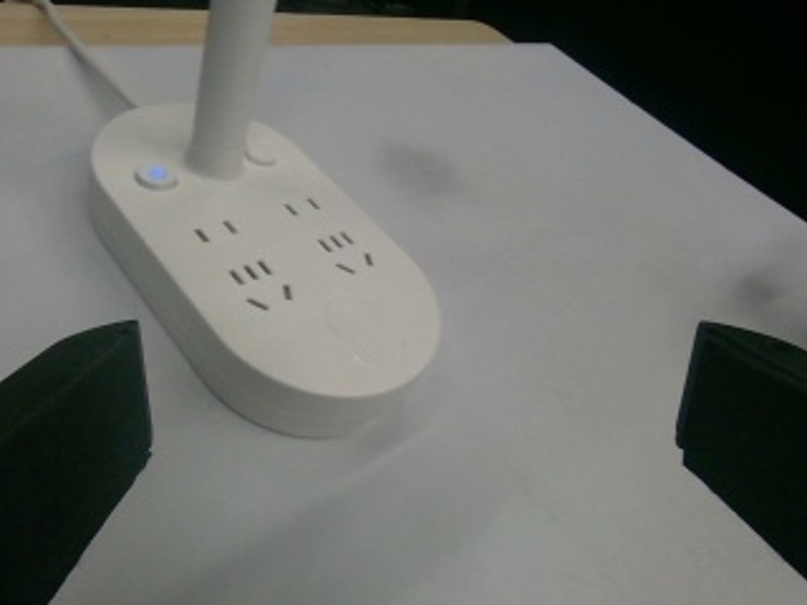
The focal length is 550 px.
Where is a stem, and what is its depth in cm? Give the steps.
Location: (225, 76)
Endpoints: (200, 82), (255, 90)
Apparent span = √((255 - 200)² + (90 - 82)²) = 56 px
Actual span ≈ 2.1 cm
Depth = focal length · actual span / apparent span = 550 · 2.1 / 56 = 20.6 cm
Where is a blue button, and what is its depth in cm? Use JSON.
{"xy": [157, 175], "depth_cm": 22.0}
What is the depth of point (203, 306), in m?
0.188
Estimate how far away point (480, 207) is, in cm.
35.0
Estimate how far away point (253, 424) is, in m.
0.201
